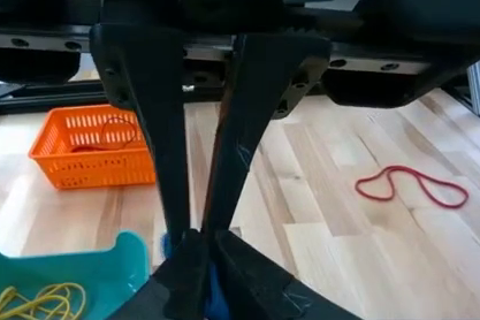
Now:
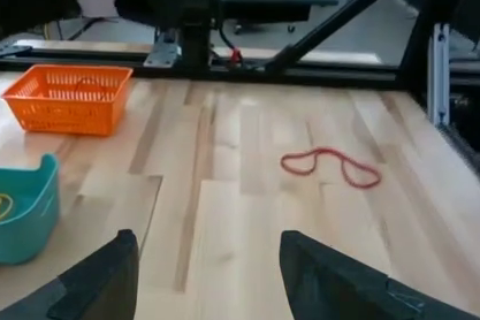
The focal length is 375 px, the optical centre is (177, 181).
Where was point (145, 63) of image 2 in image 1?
hidden
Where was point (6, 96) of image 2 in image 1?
[35, 155]
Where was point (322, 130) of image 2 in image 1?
[379, 143]
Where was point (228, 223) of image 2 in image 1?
[337, 277]
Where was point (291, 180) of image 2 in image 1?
[378, 209]
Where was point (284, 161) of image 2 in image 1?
[360, 187]
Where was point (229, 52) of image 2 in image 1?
hidden
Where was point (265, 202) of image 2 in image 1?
[363, 242]
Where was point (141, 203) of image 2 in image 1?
hidden
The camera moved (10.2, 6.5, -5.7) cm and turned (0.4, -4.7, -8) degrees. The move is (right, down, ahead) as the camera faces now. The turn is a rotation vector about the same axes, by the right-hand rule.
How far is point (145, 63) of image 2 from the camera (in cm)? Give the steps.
Match in image 1: hidden, so can't triangulate
Depth ≈ 65.4 cm
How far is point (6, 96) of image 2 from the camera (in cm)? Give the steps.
Match in image 1: (35, 155)
Lens distortion: small
With the camera's turn undone = (35, 155) rotated by (-0.4, 4.7, 8) degrees = (74, 141)
Shift in x = 74 - 6 = 68 px
Pixels from centre = 74 - 177 = -103 px
Depth = (focal length * move right - pixels from centre * move ahead) / shift = (375 * 10.2 - (-103) * (-5.7)) / 68 = (3825 - 587.1) / 68 = 3237.9 / 68 = 47.6 cm
